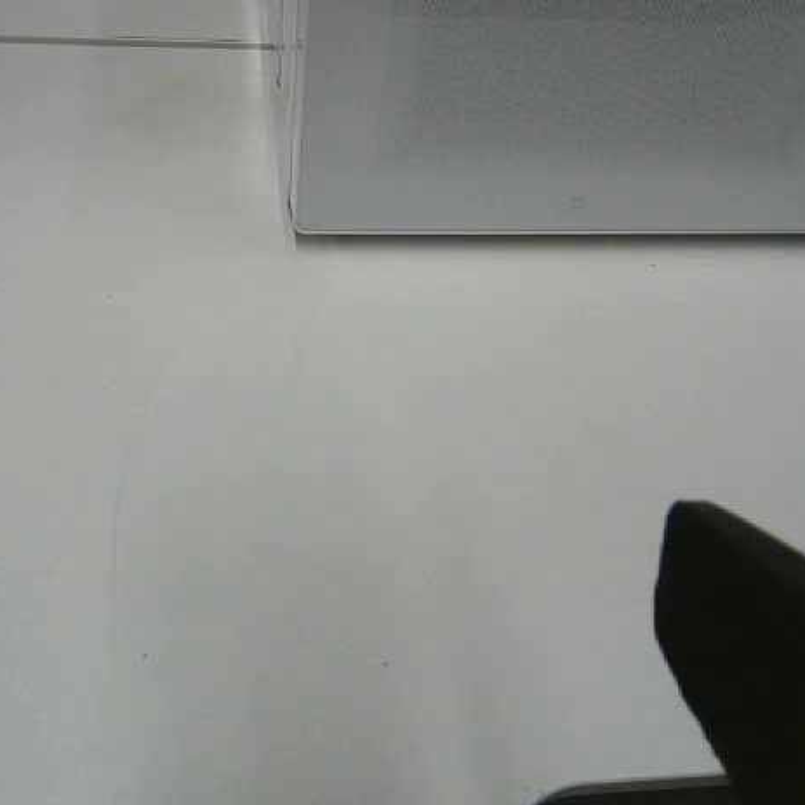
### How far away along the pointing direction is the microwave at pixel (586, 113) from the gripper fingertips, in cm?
41 cm in the pointing direction.

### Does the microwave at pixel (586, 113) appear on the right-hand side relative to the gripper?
yep

